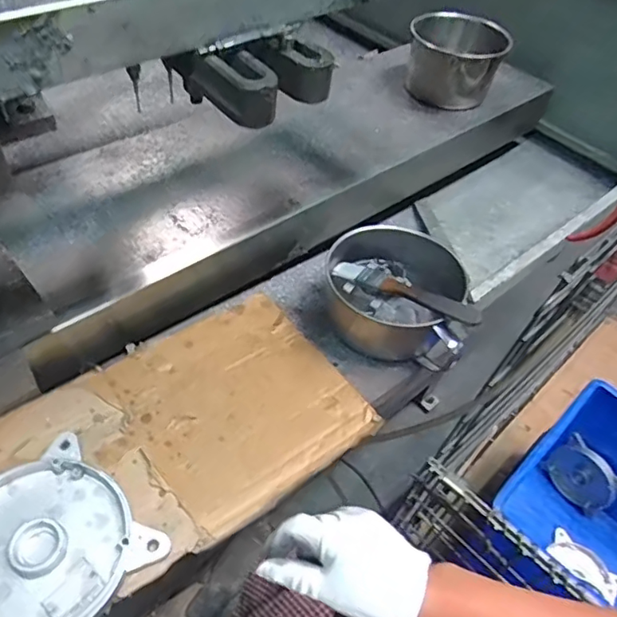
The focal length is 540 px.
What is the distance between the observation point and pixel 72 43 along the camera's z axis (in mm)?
283

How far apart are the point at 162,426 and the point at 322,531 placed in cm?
18.1

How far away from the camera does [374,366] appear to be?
0.588 metres

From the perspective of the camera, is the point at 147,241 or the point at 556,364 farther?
the point at 556,364

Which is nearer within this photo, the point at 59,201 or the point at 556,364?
the point at 59,201

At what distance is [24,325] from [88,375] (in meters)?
0.094

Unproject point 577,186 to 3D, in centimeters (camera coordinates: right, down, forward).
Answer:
(46.3, -21.1, 95.9)

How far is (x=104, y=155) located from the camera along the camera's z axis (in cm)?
68.7

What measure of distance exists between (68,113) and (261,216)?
496mm

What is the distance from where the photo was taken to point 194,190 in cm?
66.8

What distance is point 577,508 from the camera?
1.188 meters

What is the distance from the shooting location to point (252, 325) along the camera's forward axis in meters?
0.597

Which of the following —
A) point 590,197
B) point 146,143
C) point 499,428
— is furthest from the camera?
point 499,428

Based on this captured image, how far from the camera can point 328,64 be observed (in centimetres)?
34.7

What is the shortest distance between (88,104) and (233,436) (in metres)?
0.722

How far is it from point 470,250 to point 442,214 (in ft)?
0.250

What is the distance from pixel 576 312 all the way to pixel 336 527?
0.442 metres

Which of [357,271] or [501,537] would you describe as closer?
[357,271]

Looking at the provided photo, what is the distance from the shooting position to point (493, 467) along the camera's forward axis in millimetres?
1272

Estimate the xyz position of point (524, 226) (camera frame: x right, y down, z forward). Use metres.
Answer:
(0.338, -0.128, 0.868)

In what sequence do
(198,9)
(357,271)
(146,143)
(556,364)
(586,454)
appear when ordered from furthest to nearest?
(556,364) → (586,454) → (146,143) → (357,271) → (198,9)

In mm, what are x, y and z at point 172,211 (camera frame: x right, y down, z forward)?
(-162, -115, 639)

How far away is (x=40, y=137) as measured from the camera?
0.886 metres
